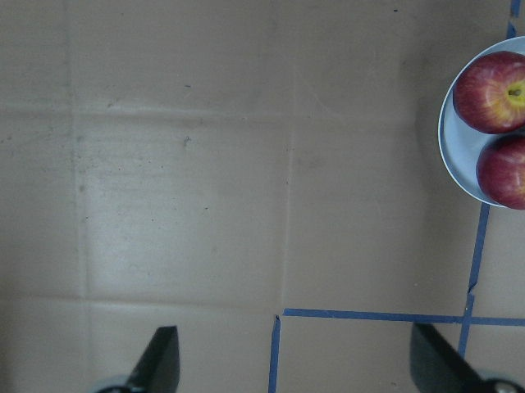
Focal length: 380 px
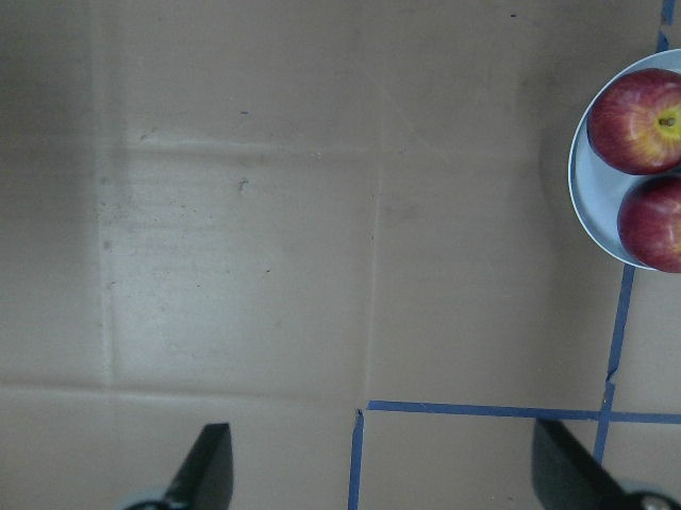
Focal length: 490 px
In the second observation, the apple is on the right.
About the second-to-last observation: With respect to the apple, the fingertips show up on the left side of the frame.
